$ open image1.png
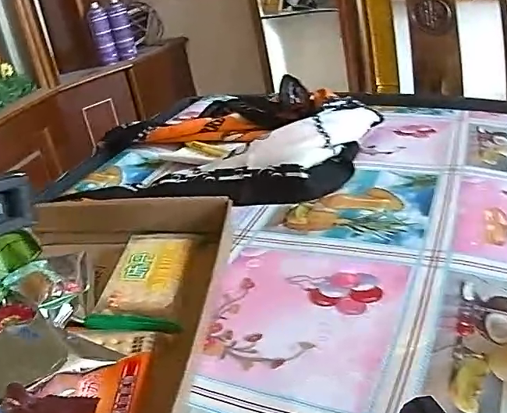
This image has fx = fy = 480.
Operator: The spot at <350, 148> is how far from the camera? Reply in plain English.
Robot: The camera sees the spot at <350, 148> at a depth of 47.4 centimetres.
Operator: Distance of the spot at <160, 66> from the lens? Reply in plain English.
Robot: In camera coordinates, the spot at <160, 66> has a depth of 163.0 centimetres.
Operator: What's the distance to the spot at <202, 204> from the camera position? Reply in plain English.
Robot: The camera's distance to the spot at <202, 204> comes out to 35.3 centimetres.
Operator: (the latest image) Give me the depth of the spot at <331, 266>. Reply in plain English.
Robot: The distance from the camera to the spot at <331, 266> is 32.1 centimetres.
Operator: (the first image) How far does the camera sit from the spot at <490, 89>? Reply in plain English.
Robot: Looking through the camera, the spot at <490, 89> is about 144.7 centimetres away.
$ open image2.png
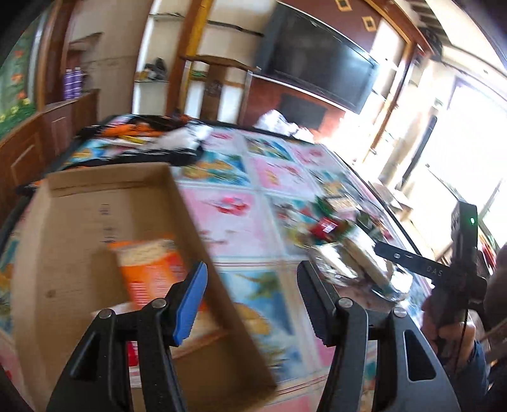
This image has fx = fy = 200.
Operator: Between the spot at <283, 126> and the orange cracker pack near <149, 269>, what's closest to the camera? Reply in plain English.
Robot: Out of the spot at <283, 126> and the orange cracker pack near <149, 269>, closest to the camera is the orange cracker pack near <149, 269>.
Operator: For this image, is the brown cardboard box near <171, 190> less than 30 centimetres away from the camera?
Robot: yes
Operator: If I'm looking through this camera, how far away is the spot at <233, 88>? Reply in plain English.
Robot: From the viewpoint of this photo, the spot at <233, 88> is 133.2 centimetres away.
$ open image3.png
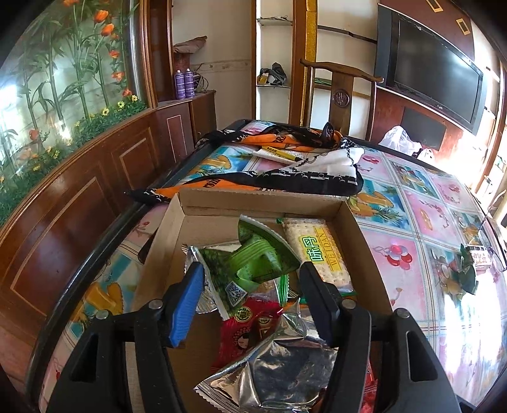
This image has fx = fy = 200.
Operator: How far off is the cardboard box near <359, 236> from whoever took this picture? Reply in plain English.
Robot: The cardboard box near <359, 236> is at a depth of 18.5 centimetres.
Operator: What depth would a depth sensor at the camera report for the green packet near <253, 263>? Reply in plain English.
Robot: Judging by eye, the green packet near <253, 263> is 10.7 centimetres from the camera.
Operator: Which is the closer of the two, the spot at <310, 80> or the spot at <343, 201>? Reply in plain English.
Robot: Between the spot at <310, 80> and the spot at <343, 201>, the lens is nearest to the spot at <343, 201>.
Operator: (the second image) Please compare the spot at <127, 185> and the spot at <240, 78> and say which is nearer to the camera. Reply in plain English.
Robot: Checking the spot at <127, 185> against the spot at <240, 78>, the one with less depth is the spot at <127, 185>.
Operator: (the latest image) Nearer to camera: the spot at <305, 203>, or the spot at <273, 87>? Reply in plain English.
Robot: Of the spot at <305, 203> and the spot at <273, 87>, the one in front from the camera's view is the spot at <305, 203>.
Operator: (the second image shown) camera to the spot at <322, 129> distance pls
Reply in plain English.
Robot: The depth at the spot at <322, 129> is 179.4 centimetres.
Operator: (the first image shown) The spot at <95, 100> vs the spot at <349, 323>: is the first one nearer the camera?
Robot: no
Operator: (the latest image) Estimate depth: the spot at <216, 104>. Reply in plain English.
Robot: The z-distance from the camera to the spot at <216, 104> is 144.4 centimetres.
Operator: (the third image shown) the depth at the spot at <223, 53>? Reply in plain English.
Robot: The spot at <223, 53> is at a depth of 113.3 centimetres.
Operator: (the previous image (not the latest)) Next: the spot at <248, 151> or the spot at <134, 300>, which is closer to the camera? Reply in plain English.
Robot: Of the two, the spot at <248, 151> and the spot at <134, 300>, the one nearest the camera is the spot at <134, 300>.
